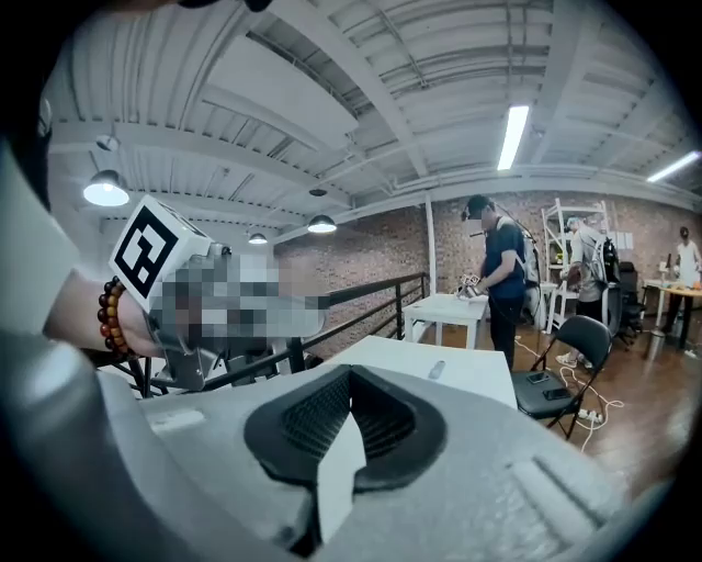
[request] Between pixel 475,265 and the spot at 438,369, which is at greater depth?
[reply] Pixel 475,265.
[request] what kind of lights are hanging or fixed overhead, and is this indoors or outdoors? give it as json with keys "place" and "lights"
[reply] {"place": "indoors", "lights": ["dome-shaped hanging lamps", "long tube lights"]}
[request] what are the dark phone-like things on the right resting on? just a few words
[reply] on the black folding chair
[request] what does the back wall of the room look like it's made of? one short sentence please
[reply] it looks like it's made of brick.
